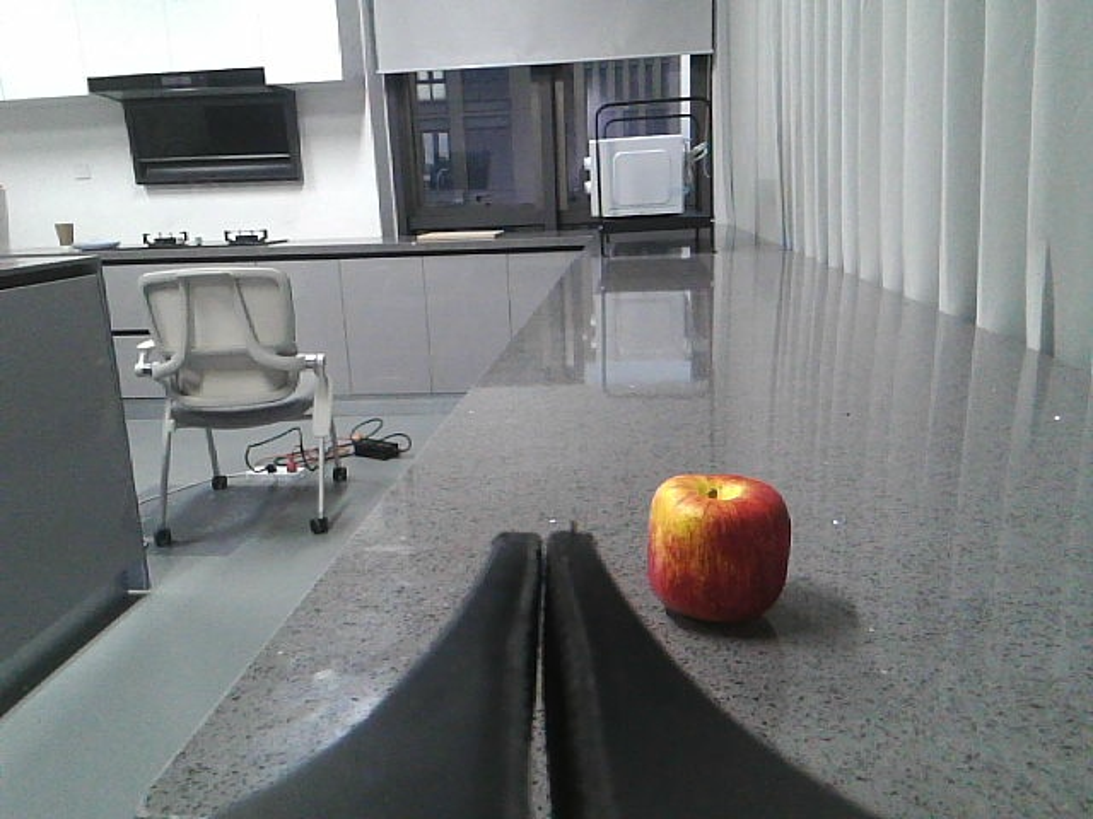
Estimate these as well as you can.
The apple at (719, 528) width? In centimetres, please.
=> 6.6
